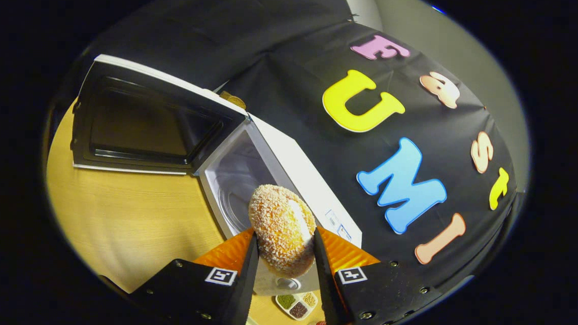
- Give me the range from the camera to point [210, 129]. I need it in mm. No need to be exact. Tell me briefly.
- 307 millimetres.
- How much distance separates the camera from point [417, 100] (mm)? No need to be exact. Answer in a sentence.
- The camera is 503 millimetres from point [417, 100].
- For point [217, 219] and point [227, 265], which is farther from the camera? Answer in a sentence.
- It's point [217, 219].
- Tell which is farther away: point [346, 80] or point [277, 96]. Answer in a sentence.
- Point [277, 96] is the farther one.
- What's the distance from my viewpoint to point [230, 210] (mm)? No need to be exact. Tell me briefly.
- Roughly 353 millimetres from the viewpoint.
